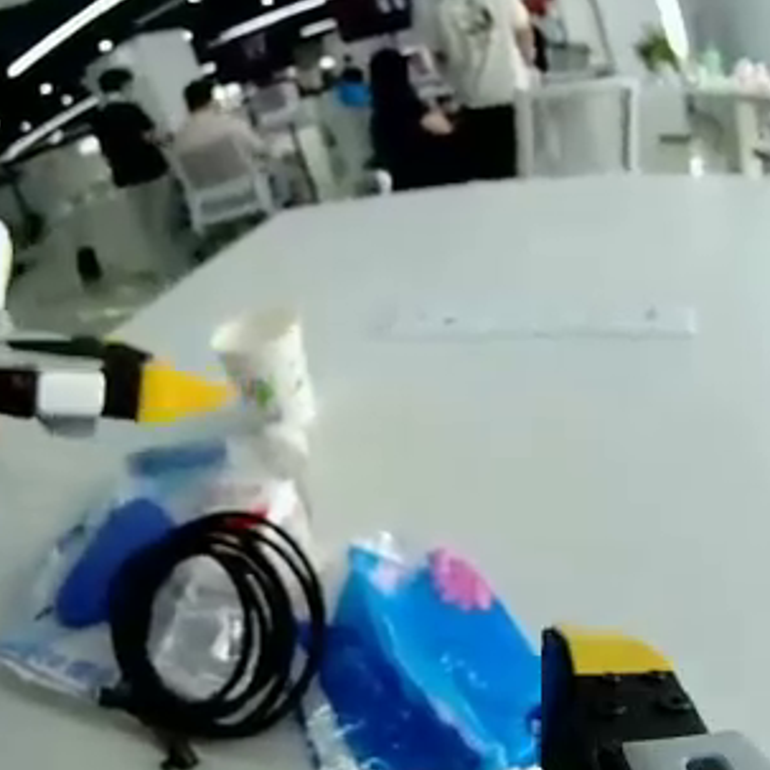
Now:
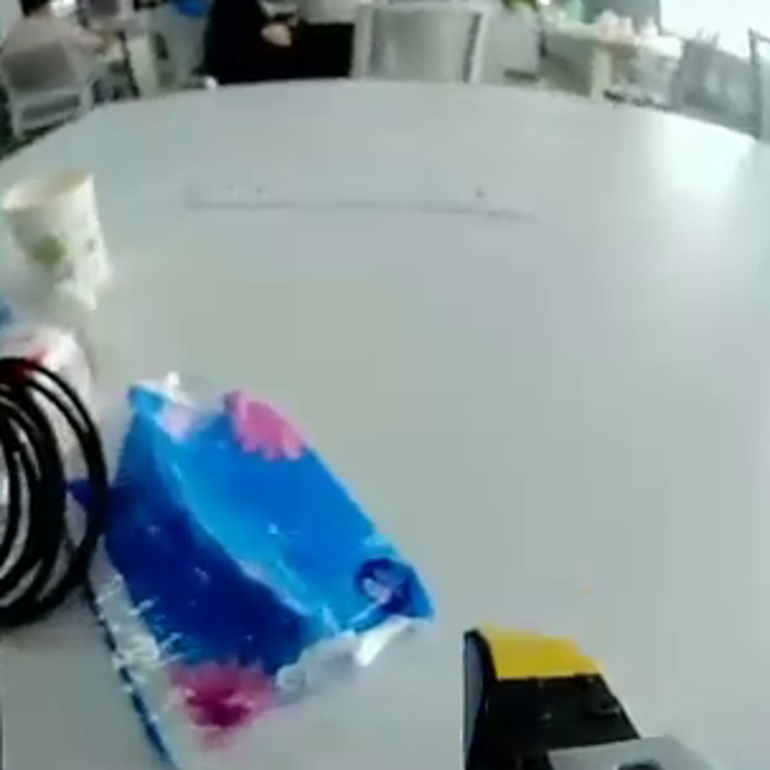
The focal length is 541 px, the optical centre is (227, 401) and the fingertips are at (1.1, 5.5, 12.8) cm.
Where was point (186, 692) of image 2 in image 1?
out of view
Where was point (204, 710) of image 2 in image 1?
out of view
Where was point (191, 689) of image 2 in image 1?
out of view
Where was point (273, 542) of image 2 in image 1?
[463, 688]
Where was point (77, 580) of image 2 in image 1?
[291, 706]
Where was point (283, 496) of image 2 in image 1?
[474, 645]
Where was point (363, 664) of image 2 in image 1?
out of view
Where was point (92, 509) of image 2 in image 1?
[311, 649]
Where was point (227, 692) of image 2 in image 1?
out of view
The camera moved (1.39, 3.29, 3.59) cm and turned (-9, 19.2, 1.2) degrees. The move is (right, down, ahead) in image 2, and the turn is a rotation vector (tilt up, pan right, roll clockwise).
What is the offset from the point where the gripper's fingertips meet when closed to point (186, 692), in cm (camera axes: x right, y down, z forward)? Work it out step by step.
In image 1: out of view, so can't triangulate
Estimated depth ≈ 15.6 cm
Right of the camera ≈ -1.3 cm
Down from the camera ≈ 9.4 cm
From the fingertips = (right, down, depth) - fingertips = (-1.3, 9.4, 15.6) - (1.1, 5.5, 12.8) = (-2.4, 3.9, 2.8) cm
Between the fingers? no
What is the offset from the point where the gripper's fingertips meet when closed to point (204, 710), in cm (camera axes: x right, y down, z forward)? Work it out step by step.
In image 1: out of view, so can't triangulate
Estimated depth ≈ 15.0 cm
Right of the camera ≈ -0.7 cm
Down from the camera ≈ 9.7 cm
From the fingertips = (right, down, depth) - fingertips = (-0.7, 9.7, 15.0) - (1.1, 5.5, 12.8) = (-1.8, 4.2, 2.2) cm
Between the fingers? no
